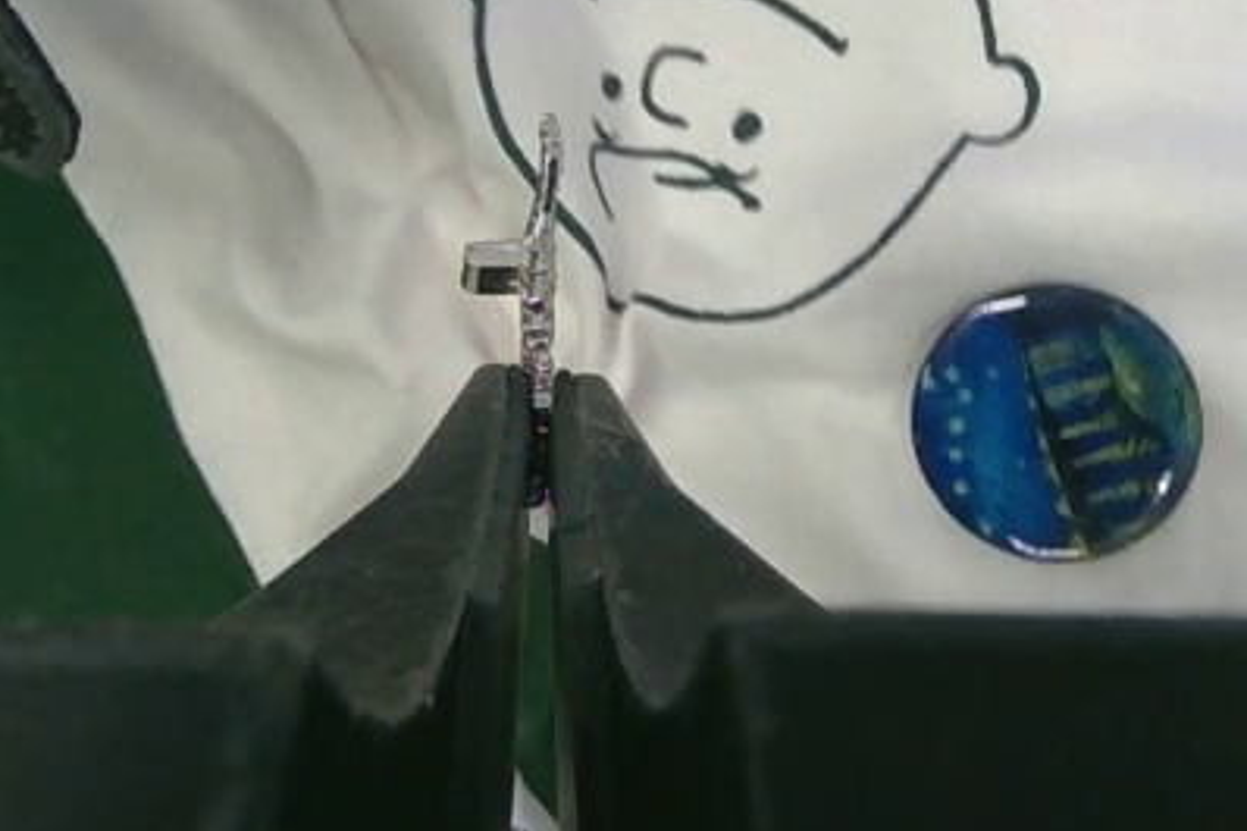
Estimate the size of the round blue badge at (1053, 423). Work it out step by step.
True span ≈ 4.3 cm
Edges: (913, 423), (1198, 423)
Span in the image = 1198 − 913 = 285 px
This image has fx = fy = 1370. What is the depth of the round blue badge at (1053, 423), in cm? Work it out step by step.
Distance from the camera = focal length × true span ÷ span in the image = 1370 × 4.3 ÷ 285 = 20.7 cm
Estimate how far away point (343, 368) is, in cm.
26.3
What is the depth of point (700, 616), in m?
0.081
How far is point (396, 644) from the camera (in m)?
0.076
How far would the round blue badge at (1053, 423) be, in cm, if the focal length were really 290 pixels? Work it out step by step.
Distance from the camera = focal length × true span ÷ span in the image = 290 × 4.3 ÷ 285 = 4.4 cm
